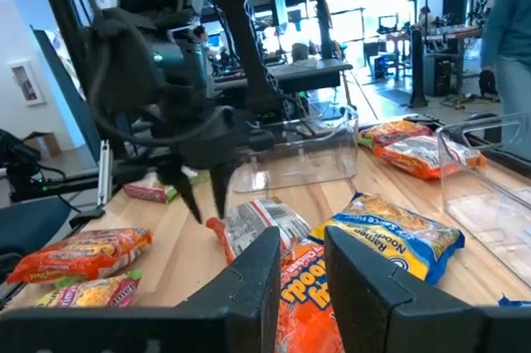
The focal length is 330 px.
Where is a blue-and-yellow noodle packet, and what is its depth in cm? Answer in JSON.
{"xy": [419, 242], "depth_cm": 33.5}
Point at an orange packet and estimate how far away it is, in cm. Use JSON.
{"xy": [92, 254], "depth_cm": 38.9}
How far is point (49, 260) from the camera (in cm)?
39.6
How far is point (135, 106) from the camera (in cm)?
27.5
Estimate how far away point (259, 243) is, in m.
0.089
